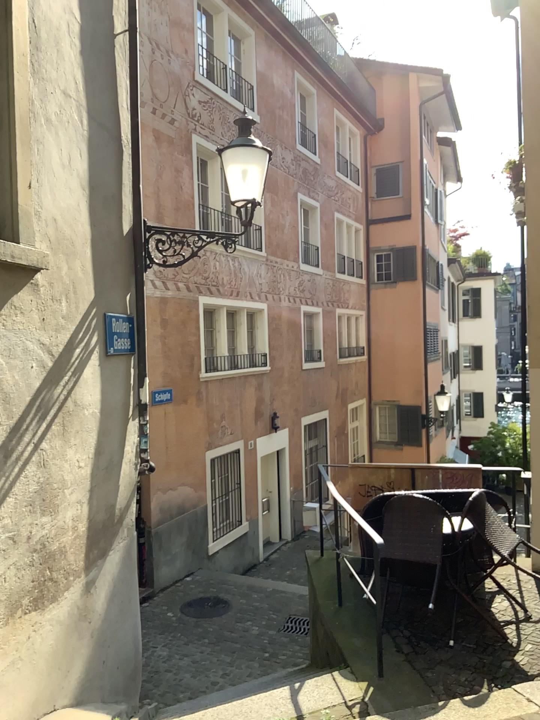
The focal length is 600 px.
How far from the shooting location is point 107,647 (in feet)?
15.0

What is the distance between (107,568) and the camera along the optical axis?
445cm

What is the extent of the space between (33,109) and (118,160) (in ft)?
3.84

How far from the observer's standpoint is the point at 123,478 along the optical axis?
4695mm

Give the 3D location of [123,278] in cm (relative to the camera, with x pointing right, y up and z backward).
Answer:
(-115, 62, -466)

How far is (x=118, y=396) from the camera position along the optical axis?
456cm

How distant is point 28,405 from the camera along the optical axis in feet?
10.9

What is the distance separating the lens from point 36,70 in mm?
3514

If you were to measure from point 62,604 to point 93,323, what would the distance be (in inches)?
71.5

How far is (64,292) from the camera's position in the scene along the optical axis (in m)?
3.73

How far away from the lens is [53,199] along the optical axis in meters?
3.61

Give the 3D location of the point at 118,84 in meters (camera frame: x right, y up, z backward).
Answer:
(-1.19, 2.12, -4.66)

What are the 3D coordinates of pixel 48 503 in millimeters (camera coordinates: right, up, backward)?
(-1323, -862, -3551)

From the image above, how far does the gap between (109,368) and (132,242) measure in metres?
1.08

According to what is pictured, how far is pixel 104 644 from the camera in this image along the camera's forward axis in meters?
4.49
